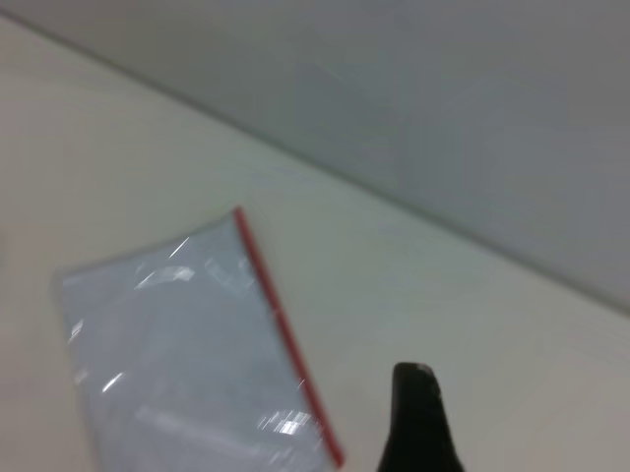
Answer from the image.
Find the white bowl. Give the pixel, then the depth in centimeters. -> white bowl not visible
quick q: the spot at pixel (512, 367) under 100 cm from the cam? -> yes
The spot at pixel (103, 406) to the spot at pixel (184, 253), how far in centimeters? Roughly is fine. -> 20
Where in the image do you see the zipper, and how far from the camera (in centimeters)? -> (280, 324), 69 cm
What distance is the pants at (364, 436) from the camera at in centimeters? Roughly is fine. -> can't see any pants
